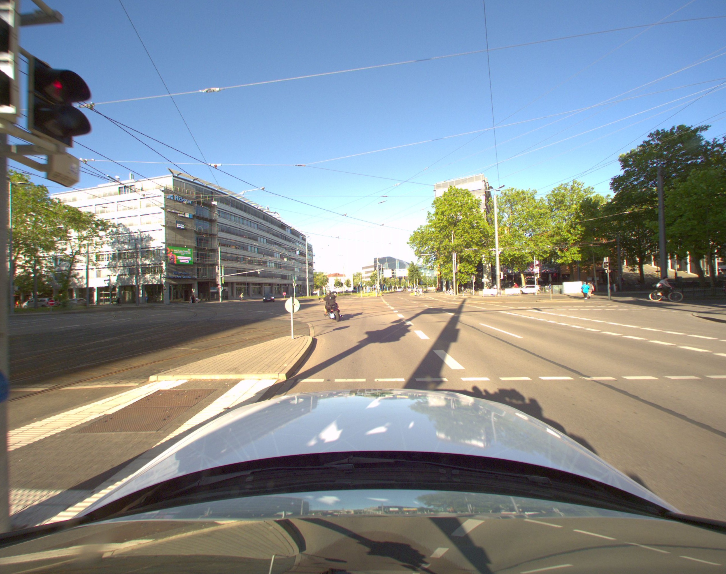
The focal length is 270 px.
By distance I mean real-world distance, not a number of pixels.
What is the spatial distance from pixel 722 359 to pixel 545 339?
3083mm

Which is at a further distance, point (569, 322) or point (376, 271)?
point (376, 271)

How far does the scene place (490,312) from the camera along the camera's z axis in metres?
15.6

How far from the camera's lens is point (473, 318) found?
12.9m

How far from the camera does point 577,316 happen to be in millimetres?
12925

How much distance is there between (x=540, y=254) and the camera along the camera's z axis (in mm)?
50416

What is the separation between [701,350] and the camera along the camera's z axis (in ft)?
20.3

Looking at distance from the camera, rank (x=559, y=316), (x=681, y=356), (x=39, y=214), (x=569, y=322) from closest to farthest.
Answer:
(x=681, y=356)
(x=569, y=322)
(x=559, y=316)
(x=39, y=214)

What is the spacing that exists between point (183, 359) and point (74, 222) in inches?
2129

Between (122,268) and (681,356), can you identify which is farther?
(122,268)

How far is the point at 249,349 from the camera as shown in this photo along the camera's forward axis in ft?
21.4

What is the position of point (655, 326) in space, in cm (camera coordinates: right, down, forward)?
(1028, 143, 970)

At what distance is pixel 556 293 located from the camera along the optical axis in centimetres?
3351

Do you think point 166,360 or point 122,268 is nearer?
point 166,360

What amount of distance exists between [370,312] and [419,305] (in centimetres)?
588

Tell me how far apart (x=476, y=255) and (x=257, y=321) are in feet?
146

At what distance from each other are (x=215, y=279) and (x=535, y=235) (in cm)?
6484

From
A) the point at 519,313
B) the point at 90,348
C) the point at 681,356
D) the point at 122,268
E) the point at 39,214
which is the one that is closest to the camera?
the point at 681,356

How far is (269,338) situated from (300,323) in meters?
4.15

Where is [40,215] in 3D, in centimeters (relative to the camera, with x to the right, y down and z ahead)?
(-4783, -998, 3965)

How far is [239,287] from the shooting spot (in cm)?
6788

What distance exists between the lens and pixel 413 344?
289 inches

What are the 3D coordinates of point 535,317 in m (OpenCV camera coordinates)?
(7.83, 1.48, 12.68)
